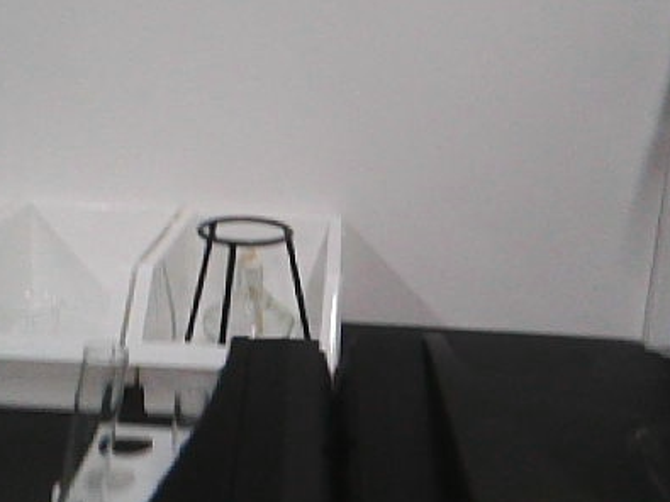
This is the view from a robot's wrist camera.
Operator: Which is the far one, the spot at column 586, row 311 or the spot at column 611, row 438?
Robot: The spot at column 586, row 311
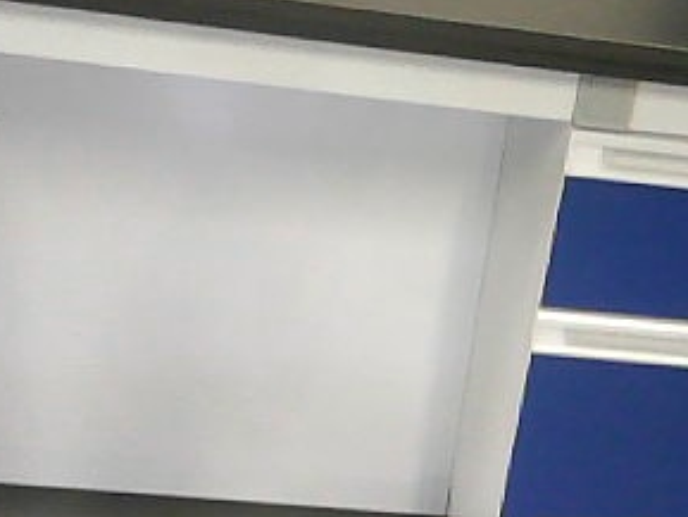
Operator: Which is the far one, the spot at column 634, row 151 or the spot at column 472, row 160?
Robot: The spot at column 472, row 160
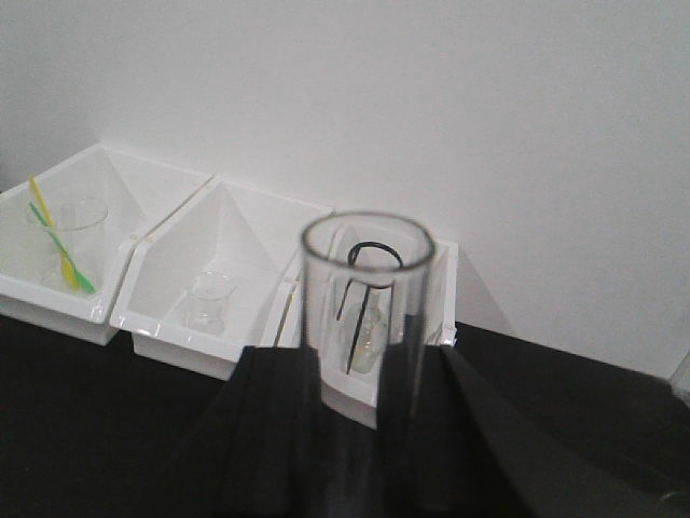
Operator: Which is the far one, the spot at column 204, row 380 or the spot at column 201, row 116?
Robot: The spot at column 201, row 116
